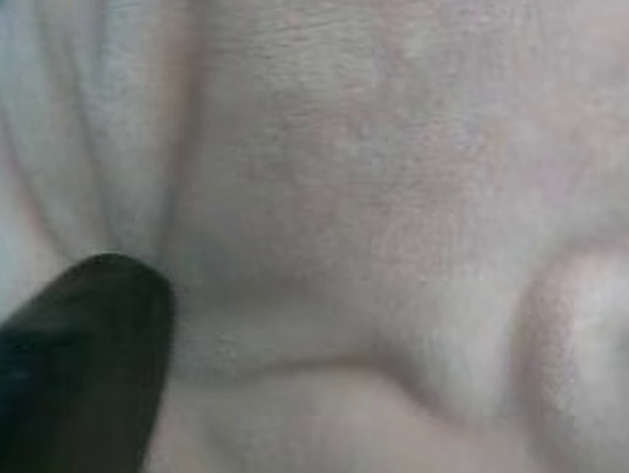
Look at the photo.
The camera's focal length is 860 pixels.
The estimated depth of point column 290, row 11 from the camera is 0.083 m.
Measured from the camera, point column 281, row 347 is 0.093 m away.
Seen from the camera, point column 237, row 334 lies at a depth of 0.096 m.
